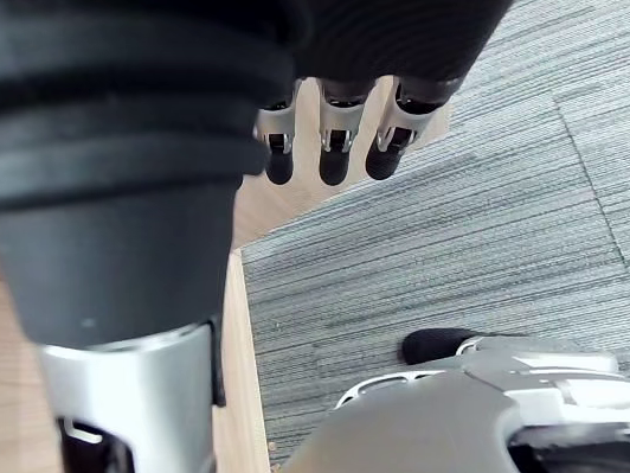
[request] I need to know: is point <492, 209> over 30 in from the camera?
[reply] no
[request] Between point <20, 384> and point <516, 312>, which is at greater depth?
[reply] point <516, 312>
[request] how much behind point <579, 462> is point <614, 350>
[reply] ~17.8 in
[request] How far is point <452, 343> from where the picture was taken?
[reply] ~22.2 in
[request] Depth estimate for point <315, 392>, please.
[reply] ~24.0 in
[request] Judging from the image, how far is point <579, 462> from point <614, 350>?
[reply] ~23.3 in
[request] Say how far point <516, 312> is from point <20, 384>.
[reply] ~24.7 in
